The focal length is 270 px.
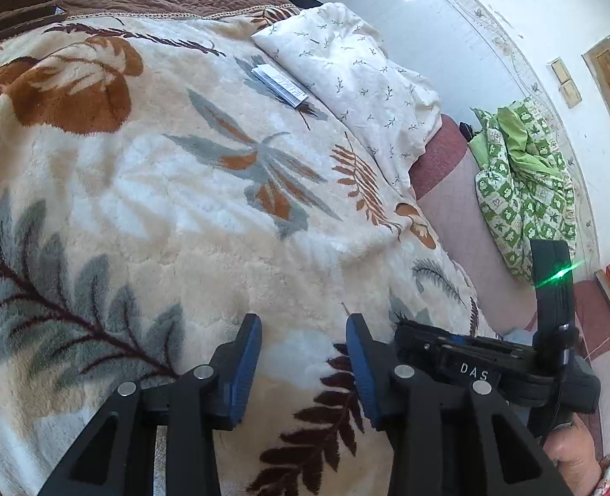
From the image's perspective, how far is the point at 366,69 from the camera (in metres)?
0.379

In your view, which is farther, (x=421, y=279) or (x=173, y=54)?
(x=421, y=279)

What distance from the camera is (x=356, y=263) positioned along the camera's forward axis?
234 mm

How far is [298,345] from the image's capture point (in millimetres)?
144

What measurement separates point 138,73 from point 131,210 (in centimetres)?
11.8

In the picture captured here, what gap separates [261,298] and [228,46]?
357mm

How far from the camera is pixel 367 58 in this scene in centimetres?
38.5

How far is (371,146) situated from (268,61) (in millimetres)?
225

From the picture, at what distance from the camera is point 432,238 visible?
526 mm

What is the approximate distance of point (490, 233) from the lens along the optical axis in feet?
1.828

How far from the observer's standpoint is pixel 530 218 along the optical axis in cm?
47.4

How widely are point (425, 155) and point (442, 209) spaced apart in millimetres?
135

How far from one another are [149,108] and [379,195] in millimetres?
332

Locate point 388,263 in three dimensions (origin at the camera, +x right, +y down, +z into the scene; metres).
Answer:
(0.098, 0.018, 0.302)

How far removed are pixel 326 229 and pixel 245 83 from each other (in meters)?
0.203

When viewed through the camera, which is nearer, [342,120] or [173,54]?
[173,54]

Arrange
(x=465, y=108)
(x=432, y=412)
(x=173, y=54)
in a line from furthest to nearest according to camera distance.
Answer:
1. (x=465, y=108)
2. (x=173, y=54)
3. (x=432, y=412)

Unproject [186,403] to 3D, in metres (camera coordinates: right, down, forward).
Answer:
(-0.034, 0.044, 0.061)

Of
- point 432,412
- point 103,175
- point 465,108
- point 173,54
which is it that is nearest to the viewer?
point 432,412

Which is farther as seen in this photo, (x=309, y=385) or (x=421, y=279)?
(x=421, y=279)

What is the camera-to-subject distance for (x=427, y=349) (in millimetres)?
182

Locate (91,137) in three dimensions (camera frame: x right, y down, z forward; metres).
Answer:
(-0.119, -0.062, 0.102)

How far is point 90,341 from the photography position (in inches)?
2.89
